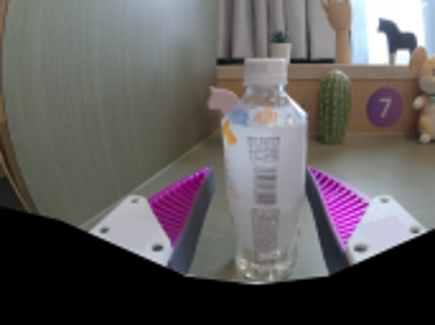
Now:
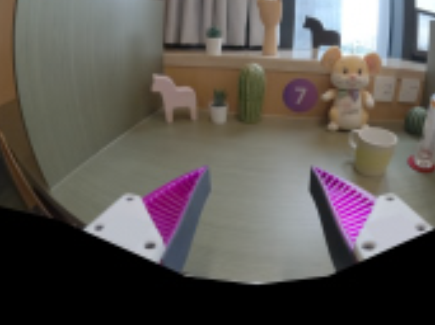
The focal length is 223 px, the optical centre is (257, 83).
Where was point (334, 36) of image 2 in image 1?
[411, 39]
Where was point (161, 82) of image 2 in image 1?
[221, 96]
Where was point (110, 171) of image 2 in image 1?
hidden
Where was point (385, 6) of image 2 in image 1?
[432, 12]
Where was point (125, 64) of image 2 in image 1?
[174, 72]
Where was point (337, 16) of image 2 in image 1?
hidden
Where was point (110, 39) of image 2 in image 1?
[155, 34]
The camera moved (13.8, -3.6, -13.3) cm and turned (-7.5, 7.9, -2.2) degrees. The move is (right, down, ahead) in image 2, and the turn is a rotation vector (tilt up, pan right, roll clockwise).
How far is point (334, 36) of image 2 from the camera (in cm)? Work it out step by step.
Same point in image 1: (411, 39)
Lens distortion: too large to triangulate
Estimated depth ≈ 74.0 cm
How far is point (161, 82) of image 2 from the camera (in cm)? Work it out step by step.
Same point in image 1: (221, 96)
Lens distortion: too large to triangulate
Estimated depth ≈ 62.6 cm
